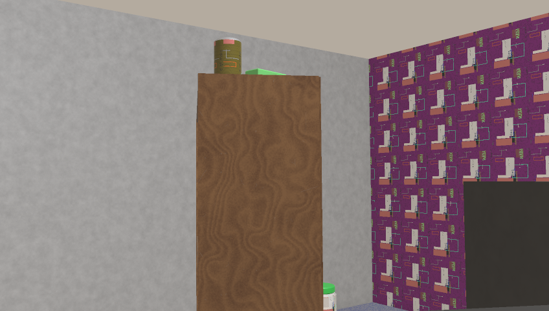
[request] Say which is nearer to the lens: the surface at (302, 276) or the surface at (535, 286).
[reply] The surface at (302, 276)
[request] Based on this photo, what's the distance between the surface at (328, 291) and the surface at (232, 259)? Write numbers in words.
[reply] Fifty-five centimetres
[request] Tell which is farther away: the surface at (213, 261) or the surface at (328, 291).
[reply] The surface at (328, 291)
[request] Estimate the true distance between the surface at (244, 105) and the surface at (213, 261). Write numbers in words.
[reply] Twenty centimetres
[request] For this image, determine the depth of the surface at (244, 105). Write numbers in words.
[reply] Sixty-eight centimetres
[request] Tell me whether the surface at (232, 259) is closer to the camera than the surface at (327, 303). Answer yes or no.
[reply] Yes
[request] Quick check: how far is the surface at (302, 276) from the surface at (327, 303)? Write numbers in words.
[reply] Fifty-one centimetres
